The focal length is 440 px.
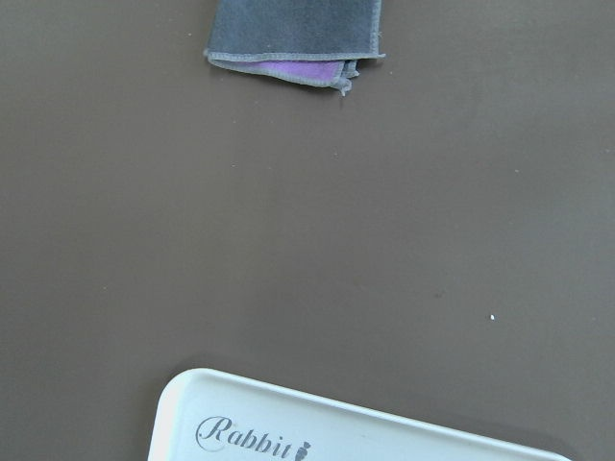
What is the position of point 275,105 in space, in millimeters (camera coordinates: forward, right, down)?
(348, -26, -97)

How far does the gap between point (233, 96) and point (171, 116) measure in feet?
0.18

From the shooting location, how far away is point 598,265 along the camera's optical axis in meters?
0.30

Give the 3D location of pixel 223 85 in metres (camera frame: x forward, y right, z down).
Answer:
(0.357, -0.068, -0.115)

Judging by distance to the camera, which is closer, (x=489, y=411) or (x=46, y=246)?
(x=489, y=411)

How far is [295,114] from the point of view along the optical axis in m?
0.34

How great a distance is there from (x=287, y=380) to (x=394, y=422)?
8.1cm

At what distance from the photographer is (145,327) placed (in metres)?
0.35

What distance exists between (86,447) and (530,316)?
35.5cm

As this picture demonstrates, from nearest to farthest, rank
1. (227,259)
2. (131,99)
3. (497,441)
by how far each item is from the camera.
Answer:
(497,441) → (227,259) → (131,99)

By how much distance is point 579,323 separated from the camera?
0.972 feet

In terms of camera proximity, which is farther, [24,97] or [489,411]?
[24,97]

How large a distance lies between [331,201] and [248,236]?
7.0cm

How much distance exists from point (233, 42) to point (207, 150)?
8.5 cm

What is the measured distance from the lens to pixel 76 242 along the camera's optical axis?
37.1cm

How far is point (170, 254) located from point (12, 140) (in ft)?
0.60

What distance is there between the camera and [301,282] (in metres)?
0.33

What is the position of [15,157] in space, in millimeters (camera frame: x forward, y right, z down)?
(388, -257, -62)

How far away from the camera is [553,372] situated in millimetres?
297

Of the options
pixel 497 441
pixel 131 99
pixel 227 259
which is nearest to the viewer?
pixel 497 441

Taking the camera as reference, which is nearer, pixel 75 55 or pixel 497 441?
pixel 497 441

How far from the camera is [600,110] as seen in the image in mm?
303

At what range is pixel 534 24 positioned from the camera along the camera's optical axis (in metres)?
0.32
